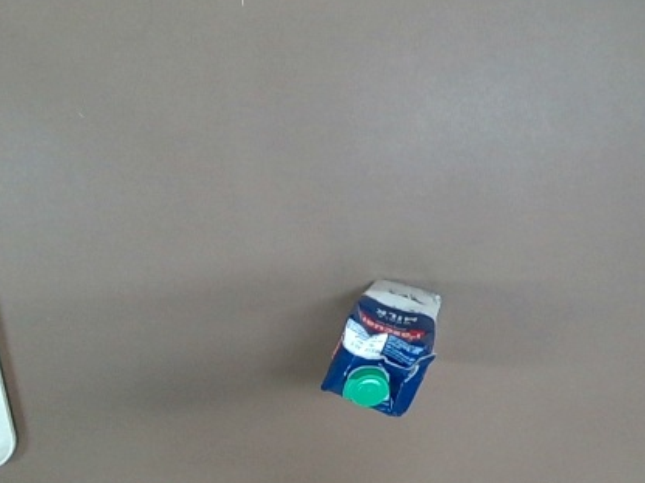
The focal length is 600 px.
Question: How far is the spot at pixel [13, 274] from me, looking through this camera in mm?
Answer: about 687mm

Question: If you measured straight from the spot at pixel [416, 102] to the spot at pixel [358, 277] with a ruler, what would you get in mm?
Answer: about 190mm

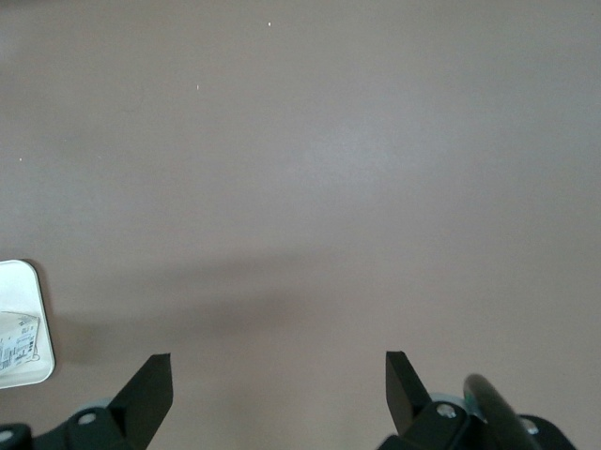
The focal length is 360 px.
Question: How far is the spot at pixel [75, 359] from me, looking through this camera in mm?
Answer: about 642mm

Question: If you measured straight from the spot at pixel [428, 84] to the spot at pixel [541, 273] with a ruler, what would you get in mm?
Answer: about 376mm

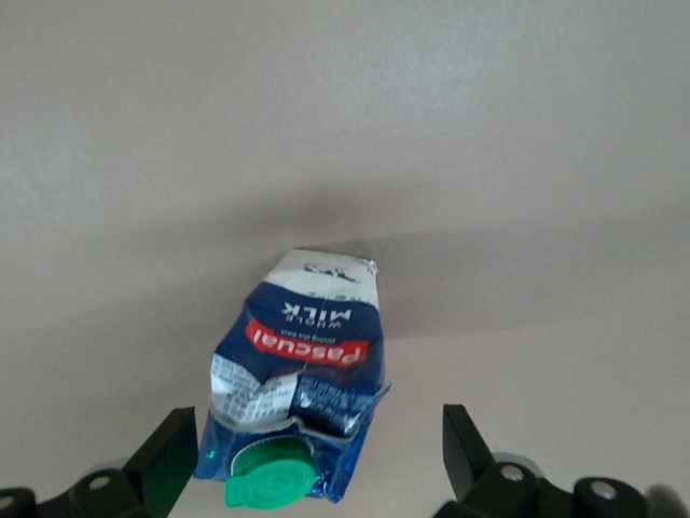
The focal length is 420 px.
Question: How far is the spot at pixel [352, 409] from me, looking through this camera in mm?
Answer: about 184mm

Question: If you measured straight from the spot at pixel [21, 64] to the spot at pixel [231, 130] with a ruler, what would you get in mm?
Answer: about 161mm

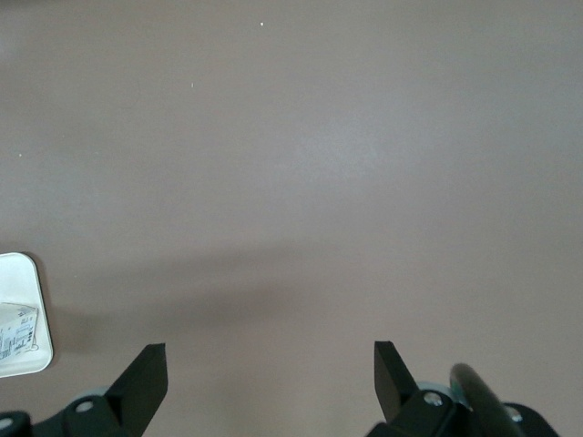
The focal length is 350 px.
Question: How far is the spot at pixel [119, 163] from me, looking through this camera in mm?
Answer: about 611mm

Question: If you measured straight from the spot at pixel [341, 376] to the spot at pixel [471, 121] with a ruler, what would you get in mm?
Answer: about 506mm

